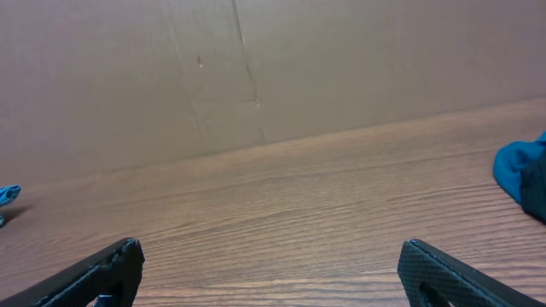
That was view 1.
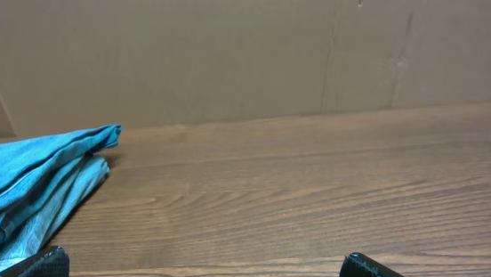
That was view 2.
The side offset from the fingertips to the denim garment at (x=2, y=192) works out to 20.1 cm left.
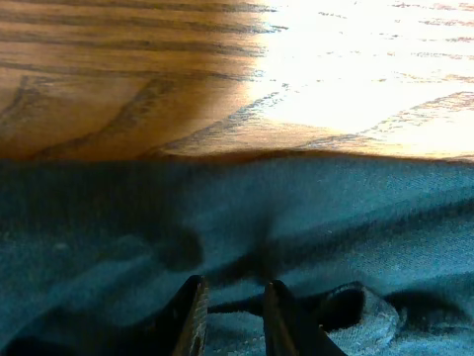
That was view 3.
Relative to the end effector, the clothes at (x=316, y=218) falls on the right.
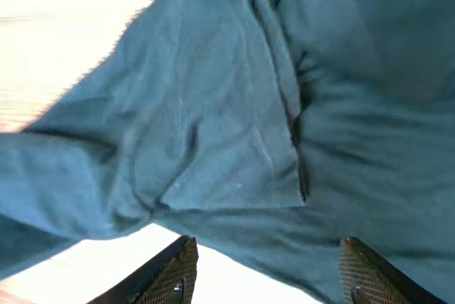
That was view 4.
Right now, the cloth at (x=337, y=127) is 9.8 cm from the gripper tips.
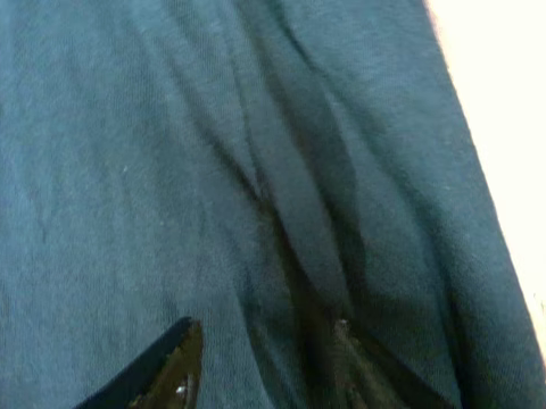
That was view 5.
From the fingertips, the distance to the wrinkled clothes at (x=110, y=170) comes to 7.4 cm.
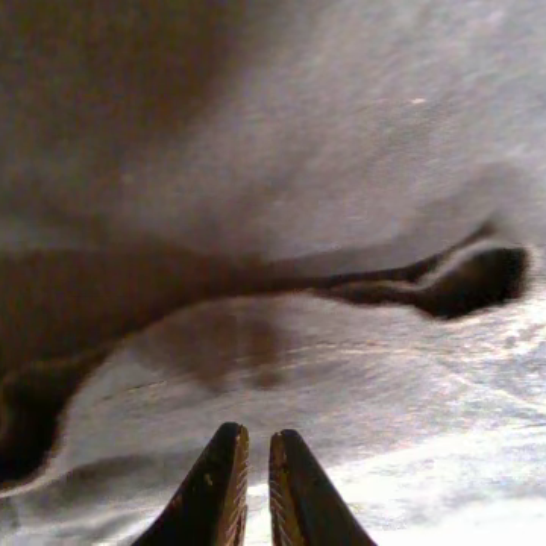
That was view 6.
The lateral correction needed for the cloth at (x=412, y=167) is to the right.
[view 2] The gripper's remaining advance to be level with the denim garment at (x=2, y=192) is 16.8 cm.
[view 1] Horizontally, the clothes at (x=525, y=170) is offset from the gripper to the right.
